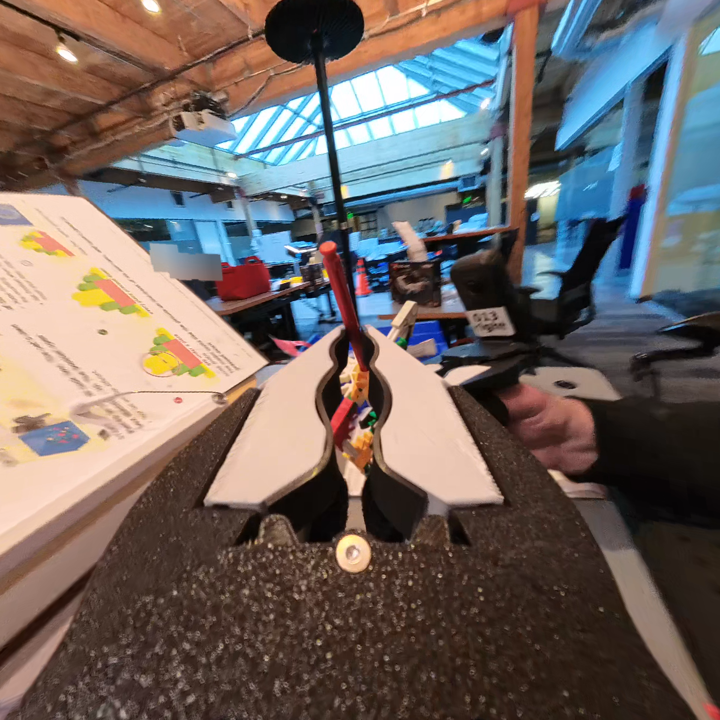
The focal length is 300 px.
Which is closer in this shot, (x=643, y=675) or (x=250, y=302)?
(x=643, y=675)

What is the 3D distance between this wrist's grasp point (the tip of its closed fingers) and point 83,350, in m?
0.234

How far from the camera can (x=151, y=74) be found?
3.839 metres

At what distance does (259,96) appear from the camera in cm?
386.9

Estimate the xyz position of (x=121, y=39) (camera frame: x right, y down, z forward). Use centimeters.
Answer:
(-234.1, -314.7, 296.3)

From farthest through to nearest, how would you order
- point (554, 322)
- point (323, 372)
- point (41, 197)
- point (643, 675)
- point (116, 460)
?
point (554, 322), point (41, 197), point (116, 460), point (323, 372), point (643, 675)

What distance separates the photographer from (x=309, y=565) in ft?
0.163

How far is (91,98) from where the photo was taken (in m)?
3.785

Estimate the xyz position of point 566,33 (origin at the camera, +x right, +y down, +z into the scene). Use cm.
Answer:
(194.1, -307.1, 284.5)

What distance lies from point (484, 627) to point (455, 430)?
0.138 ft

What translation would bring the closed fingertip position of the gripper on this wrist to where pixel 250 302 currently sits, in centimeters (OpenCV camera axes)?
(-79.4, -40.5, 204.1)

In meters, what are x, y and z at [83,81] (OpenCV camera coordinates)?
(-3.370, -3.388, 3.675)

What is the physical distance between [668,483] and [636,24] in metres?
5.016

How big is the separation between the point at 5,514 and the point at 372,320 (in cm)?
419.3

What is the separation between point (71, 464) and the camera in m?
0.189

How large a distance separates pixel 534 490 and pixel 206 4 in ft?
15.848

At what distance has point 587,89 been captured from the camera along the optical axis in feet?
14.567

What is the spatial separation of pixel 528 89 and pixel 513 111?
7.60 inches

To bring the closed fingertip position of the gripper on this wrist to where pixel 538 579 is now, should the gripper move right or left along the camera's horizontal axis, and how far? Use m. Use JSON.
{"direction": "right", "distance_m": 0.030}

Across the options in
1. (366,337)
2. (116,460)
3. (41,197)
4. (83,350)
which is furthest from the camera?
(41,197)

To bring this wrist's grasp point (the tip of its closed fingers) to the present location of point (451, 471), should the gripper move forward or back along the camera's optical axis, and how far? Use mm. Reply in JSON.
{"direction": "back", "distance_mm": 83}

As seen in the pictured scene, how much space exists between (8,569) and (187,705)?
19.5 centimetres

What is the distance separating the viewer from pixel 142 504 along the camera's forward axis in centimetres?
6.2

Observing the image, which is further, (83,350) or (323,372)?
(83,350)

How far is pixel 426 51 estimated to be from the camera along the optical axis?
331.5 cm

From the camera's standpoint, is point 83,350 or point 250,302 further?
point 250,302

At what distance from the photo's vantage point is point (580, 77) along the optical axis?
467.2cm
